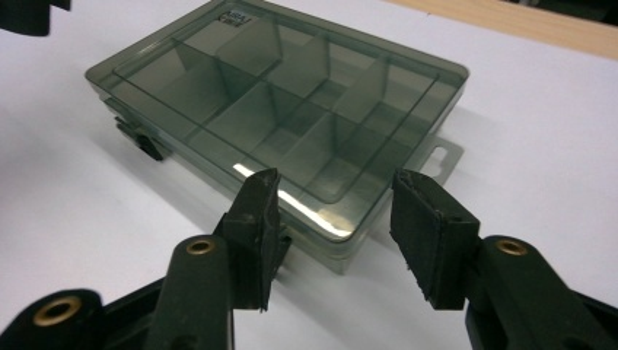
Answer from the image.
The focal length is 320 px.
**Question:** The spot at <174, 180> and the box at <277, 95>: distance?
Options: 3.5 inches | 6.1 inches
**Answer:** 3.5 inches

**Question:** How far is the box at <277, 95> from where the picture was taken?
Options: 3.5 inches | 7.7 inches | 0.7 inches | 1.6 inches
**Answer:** 7.7 inches

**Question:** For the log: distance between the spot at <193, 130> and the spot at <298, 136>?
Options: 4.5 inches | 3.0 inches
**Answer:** 3.0 inches

